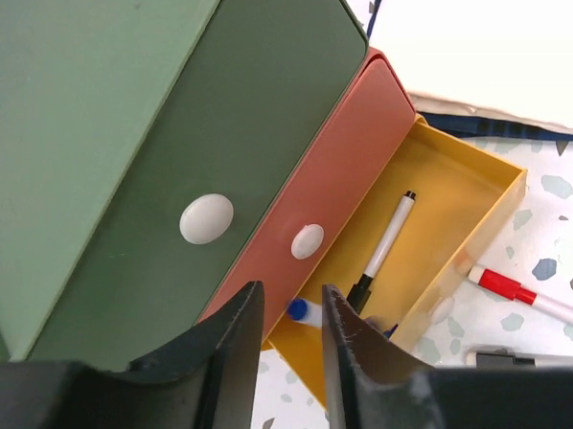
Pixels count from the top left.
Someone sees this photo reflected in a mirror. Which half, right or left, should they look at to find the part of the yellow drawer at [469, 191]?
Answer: Left
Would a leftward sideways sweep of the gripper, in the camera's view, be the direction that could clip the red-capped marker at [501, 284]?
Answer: No
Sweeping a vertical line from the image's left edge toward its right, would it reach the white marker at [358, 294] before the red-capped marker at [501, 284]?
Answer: Yes
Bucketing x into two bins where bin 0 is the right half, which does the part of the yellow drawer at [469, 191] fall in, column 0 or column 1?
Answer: Column 0
